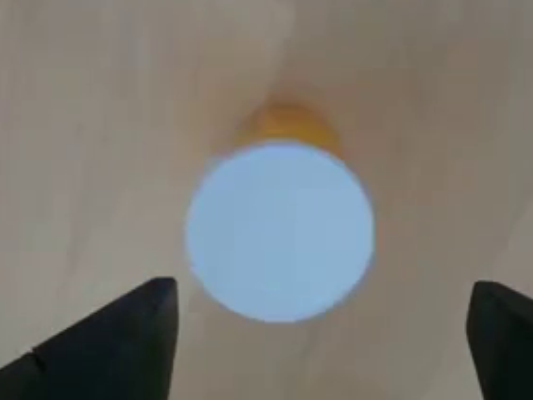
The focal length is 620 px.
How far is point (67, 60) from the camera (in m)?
0.20
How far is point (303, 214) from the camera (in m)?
0.14
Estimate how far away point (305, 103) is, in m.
0.20
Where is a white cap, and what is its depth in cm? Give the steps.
Location: (280, 229)
Edge pixels: (187, 231), (372, 231)
Apparent span = 372 - 187 = 185 px
Real span ≈ 4.3 cm
Depth = focal length * real span / apparent span = 620 * 4.3 / 185 = 14.4 cm
